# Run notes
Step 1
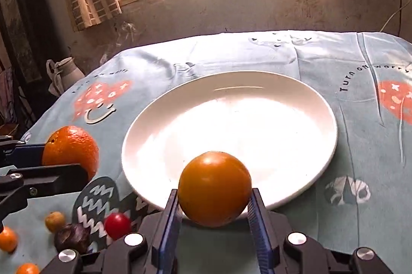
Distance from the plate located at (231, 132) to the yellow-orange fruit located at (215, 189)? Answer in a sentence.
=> A string stretched from the yellow-orange fruit located at (215, 189) to the plate located at (231, 132) would measure 201 mm.
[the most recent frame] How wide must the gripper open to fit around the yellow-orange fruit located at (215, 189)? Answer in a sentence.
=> The true width of the yellow-orange fruit located at (215, 189) is 35 mm.
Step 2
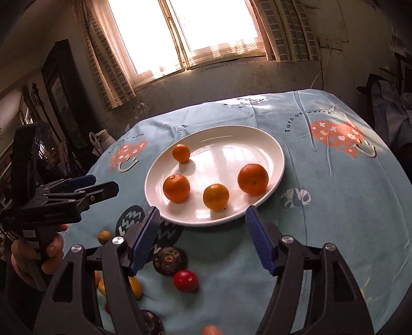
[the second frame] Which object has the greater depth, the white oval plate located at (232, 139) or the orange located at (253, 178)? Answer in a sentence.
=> As for the white oval plate located at (232, 139) and the orange located at (253, 178), the farther away is the white oval plate.
